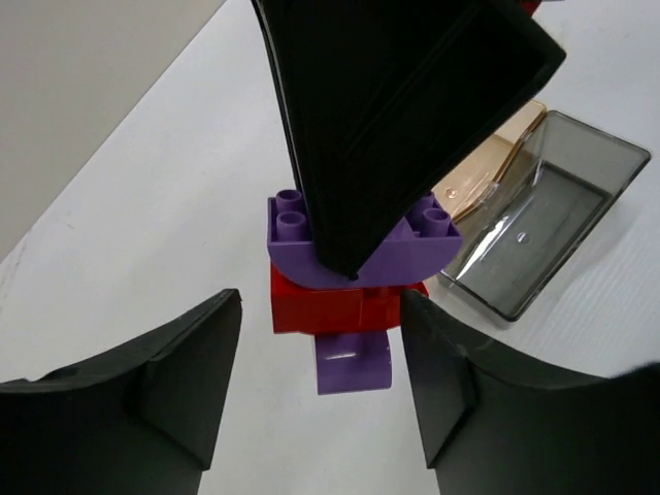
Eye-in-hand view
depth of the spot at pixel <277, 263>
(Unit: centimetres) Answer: 13.0 cm from the camera.
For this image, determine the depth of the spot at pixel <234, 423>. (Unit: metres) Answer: Maybe 0.382 m.
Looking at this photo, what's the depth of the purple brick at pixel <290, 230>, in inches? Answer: 5.0 in.
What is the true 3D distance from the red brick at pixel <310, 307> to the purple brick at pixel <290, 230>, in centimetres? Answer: Close to 3.1 cm.
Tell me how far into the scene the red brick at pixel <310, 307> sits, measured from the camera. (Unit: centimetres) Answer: Maybe 14.3 cm.
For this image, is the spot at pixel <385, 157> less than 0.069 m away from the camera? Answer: No
